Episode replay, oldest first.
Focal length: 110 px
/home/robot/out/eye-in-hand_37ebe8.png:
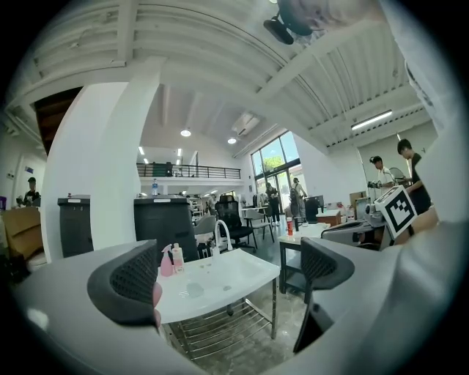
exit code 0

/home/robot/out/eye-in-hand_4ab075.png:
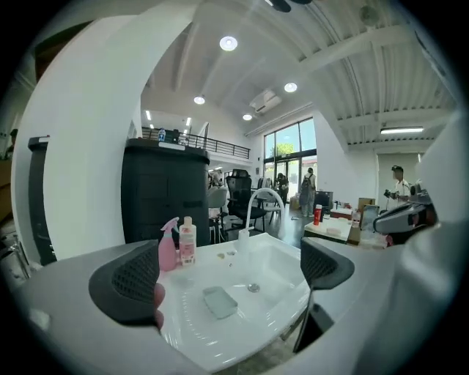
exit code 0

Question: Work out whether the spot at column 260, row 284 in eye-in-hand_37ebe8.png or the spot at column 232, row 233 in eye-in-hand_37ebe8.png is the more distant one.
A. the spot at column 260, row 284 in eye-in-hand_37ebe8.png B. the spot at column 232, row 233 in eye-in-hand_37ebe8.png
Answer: B.

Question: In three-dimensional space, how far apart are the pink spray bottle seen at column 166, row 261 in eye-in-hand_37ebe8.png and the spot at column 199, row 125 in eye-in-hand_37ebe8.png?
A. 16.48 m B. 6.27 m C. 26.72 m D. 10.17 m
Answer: B.

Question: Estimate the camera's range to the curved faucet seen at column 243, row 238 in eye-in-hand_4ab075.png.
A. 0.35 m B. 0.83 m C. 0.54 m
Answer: C.

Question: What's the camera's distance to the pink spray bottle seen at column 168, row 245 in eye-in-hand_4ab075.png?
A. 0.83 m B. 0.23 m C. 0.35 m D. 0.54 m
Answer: C.

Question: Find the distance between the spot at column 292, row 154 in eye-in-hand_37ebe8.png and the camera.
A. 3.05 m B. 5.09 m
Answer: B.

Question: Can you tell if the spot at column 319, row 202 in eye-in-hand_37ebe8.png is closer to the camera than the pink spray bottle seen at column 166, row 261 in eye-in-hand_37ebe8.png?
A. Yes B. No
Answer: B.

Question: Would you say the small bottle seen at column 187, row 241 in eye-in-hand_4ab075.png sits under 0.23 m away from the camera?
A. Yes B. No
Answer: B.

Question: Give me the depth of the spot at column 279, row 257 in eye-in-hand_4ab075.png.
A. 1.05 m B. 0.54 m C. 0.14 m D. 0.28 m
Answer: B.

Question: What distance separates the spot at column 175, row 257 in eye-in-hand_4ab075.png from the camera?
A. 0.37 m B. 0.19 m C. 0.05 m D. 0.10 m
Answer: A.

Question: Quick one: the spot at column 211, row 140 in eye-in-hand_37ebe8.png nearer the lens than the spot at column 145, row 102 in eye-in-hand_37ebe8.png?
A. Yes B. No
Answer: B.

